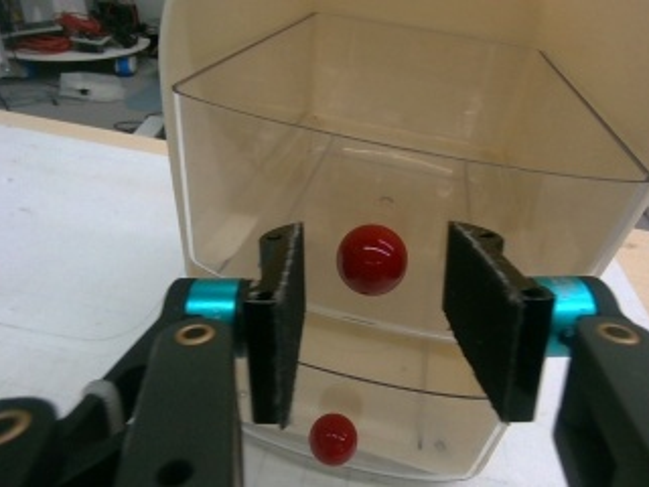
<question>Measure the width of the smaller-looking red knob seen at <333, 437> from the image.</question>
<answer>0.6 inches</answer>
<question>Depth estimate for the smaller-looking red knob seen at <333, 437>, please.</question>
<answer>5.9 inches</answer>
